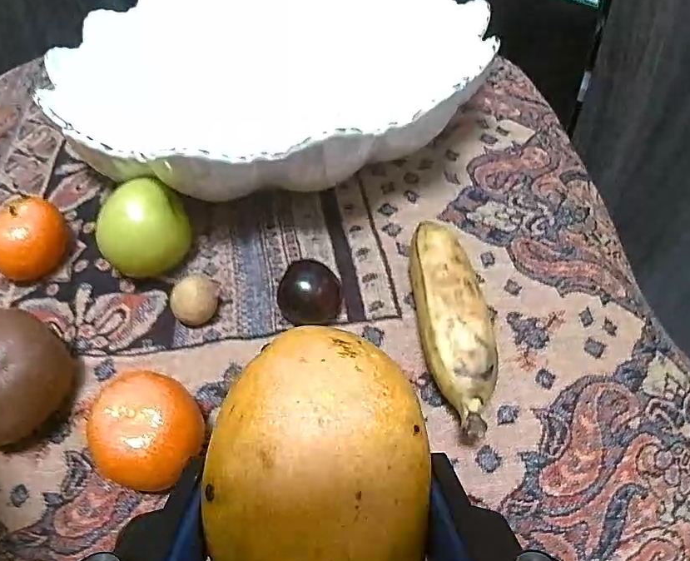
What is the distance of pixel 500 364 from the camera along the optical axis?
21.4cm

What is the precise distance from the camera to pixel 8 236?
229 mm

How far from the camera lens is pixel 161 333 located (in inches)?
8.99

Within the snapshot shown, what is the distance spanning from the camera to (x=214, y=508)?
0.090 metres

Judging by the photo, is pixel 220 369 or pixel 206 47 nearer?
pixel 220 369

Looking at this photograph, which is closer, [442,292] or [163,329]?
[442,292]

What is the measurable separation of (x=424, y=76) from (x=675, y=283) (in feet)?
1.468

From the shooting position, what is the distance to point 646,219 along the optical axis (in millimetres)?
509

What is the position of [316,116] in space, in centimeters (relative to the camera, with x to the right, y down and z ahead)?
(-1.5, -9.2, 27.8)

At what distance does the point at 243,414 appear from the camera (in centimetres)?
9.6

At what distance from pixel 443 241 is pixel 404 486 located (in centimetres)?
15.0

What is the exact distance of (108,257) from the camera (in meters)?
0.227

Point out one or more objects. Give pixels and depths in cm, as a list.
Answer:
- mango [317,494]: 8.6 cm
- white bowl [265,157]: 21.2 cm

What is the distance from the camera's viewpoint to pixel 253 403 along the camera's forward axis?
9.7 cm

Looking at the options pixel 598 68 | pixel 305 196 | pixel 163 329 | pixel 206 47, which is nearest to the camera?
pixel 163 329

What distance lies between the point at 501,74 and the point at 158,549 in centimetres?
38.7

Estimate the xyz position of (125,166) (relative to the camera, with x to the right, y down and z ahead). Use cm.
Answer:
(-10.3, -5.6, 22.5)

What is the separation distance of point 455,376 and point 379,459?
10.2cm
